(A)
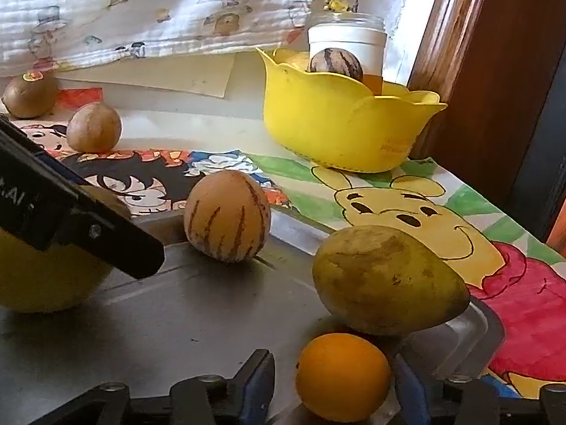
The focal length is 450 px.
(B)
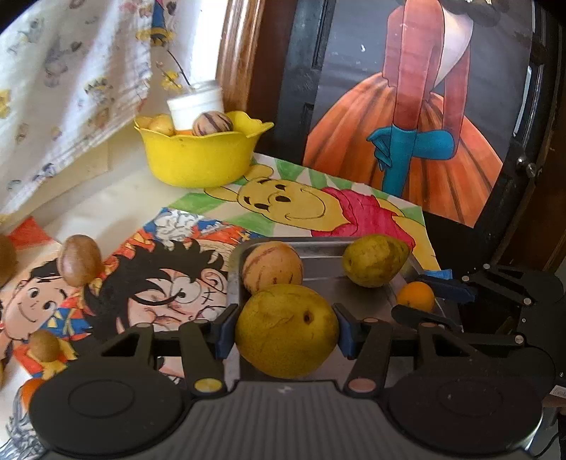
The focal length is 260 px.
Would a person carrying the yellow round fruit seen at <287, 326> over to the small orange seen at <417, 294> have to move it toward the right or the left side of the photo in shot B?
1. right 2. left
1

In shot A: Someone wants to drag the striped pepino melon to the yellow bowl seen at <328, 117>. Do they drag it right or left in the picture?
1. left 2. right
2

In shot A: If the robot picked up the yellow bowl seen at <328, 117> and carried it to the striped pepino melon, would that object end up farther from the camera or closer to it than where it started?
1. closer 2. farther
1

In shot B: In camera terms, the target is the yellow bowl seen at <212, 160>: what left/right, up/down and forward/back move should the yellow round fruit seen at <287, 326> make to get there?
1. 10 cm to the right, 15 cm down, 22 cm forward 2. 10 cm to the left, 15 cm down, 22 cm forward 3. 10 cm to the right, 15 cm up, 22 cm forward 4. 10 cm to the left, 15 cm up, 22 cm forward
4

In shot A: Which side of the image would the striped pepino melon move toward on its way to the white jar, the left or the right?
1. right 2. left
1

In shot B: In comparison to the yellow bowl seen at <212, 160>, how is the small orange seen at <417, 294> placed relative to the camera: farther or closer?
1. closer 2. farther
1

